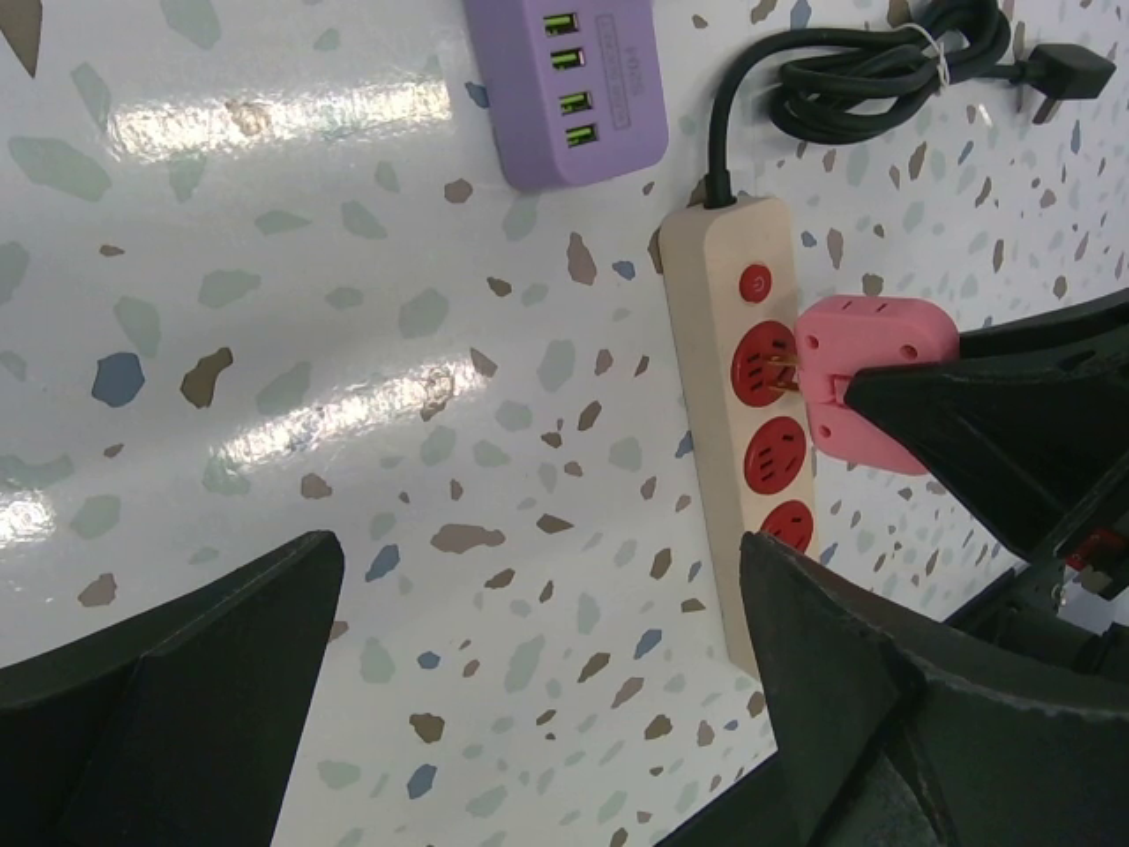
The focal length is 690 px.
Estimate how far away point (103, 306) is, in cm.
18.4
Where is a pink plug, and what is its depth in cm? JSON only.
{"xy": [849, 336], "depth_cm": 24.4}
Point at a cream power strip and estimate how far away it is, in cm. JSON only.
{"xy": [727, 256], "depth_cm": 26.5}
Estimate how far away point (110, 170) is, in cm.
17.8
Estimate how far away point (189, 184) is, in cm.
18.8
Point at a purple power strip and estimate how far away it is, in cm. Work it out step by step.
Location: (551, 149)
Edges: (489, 97), (659, 75)
Span in pixels = √((659 − 489)² + (97 − 75)²) = 171 px
Physical span ≈ 5.6 cm
Distance = focal length × physical span / span in pixels = 690 × 5.6 / 171 = 22.6 cm
